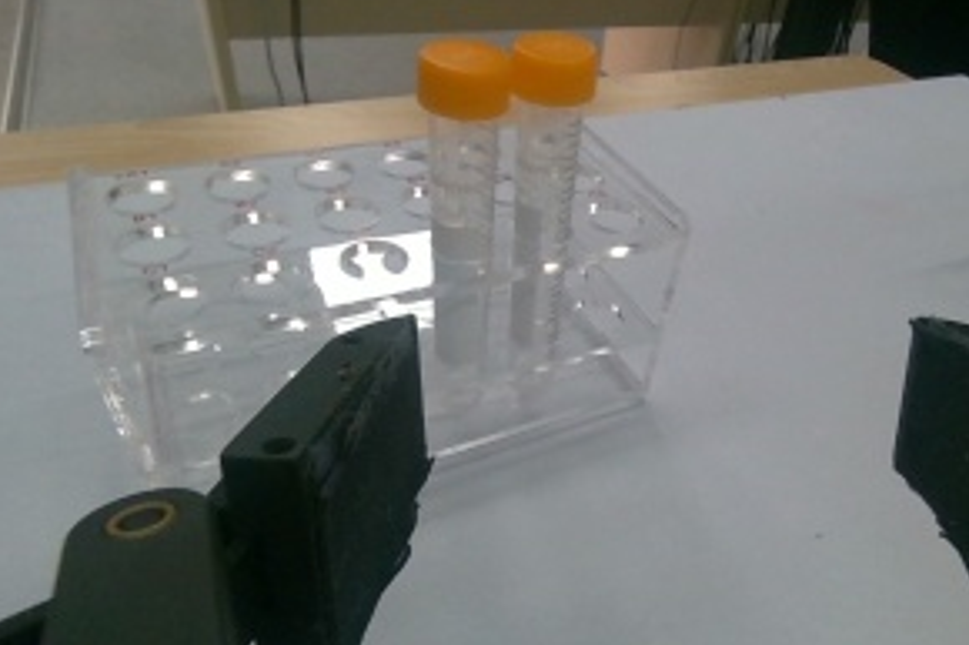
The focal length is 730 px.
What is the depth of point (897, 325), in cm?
31.5
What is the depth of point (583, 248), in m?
0.205
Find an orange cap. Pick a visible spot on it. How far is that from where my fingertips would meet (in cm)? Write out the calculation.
Where the fingertips would meet: pixel (651, 367), depth ~ 11.2 cm
Orange cap: pixel (556, 58), depth ~ 16.8 cm
Forward = object depth - fingertip depth = 16.8 - 11.2 = 5.6 cm
Right of the fingertips ~ -1.7 cm
Down from the fingertips ~ -7.0 cm
Distance = sqrt(forward**2 + right**2 + down**2) = sqrt(5.6**2 + (-1.7)**2 + (-7.0)**2) = 9.1 cm
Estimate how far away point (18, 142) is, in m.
0.375
